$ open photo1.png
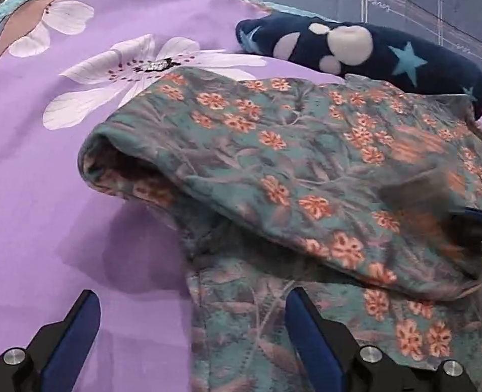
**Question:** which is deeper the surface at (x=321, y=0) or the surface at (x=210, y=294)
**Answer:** surface at (x=321, y=0)

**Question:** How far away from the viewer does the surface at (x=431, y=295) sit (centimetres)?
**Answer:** 14.0

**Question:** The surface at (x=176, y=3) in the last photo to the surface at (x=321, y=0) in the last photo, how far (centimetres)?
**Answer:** 45.8

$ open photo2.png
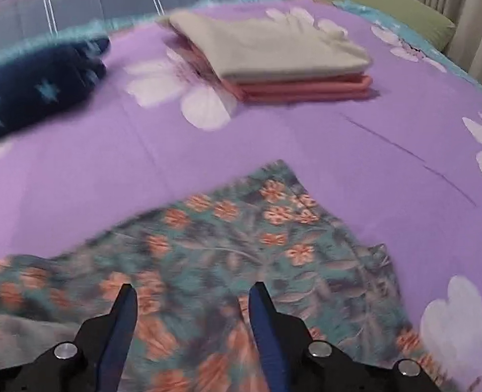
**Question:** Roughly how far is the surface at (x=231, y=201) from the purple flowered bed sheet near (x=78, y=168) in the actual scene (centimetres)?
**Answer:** 14.6

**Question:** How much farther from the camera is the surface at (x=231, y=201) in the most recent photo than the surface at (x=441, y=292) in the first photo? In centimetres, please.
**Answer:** 10.7

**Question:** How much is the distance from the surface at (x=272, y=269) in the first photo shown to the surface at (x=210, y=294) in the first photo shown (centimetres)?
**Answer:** 3.0

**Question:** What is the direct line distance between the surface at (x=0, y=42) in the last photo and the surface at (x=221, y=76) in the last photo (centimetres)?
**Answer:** 70.3

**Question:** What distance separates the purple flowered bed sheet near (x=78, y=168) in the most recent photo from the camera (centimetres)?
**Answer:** 26.1

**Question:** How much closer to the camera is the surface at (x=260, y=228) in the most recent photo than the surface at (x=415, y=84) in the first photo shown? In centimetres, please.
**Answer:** 10.5

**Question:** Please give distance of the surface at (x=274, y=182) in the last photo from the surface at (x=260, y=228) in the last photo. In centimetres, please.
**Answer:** 4.7

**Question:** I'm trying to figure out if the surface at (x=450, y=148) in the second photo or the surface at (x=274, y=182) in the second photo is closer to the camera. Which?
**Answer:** surface at (x=274, y=182) in the second photo

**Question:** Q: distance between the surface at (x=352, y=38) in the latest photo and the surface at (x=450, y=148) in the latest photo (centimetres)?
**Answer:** 41.4

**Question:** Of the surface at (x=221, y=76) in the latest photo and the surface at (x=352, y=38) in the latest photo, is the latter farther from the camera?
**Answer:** yes

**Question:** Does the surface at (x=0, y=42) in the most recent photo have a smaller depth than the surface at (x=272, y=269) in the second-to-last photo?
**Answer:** no

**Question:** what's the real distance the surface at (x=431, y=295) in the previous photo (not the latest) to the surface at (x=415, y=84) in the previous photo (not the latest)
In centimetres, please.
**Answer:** 30.6

